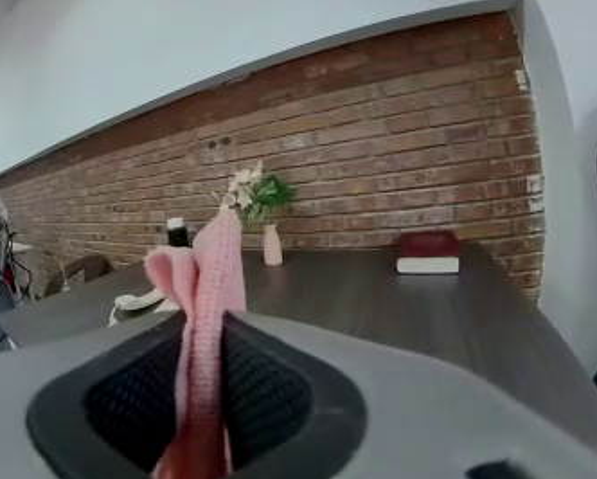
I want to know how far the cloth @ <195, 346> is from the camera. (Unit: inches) Maybe 3.9 in.
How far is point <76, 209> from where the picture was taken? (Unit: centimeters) Close to 140.3 cm.
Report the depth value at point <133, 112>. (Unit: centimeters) Depth: 96.6 cm.
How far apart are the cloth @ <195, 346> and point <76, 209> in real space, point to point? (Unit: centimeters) Close to 193.5 cm.
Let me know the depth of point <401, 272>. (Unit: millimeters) Close to 737 mm.
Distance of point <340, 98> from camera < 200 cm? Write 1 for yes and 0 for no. 1
